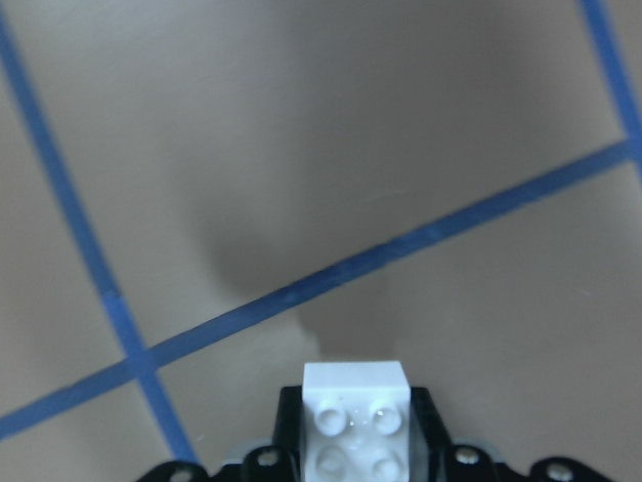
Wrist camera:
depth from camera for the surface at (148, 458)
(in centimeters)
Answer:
22.1
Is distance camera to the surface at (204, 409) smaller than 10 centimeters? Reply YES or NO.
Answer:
NO
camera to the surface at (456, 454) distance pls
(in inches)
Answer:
4.4
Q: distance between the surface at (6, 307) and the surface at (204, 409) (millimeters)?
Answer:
103
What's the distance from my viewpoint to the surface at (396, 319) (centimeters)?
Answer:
21.2
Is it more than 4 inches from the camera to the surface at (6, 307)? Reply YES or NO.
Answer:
YES
